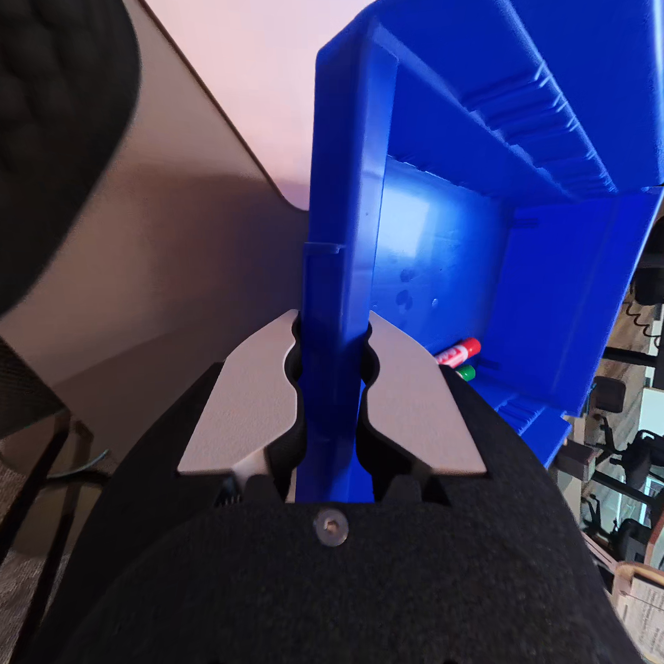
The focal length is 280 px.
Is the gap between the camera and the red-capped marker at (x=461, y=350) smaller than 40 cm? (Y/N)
Y

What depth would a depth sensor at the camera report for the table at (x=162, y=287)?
15.9 cm

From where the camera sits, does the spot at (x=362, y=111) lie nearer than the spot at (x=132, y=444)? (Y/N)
Y

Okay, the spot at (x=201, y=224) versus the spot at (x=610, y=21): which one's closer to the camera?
the spot at (x=610, y=21)

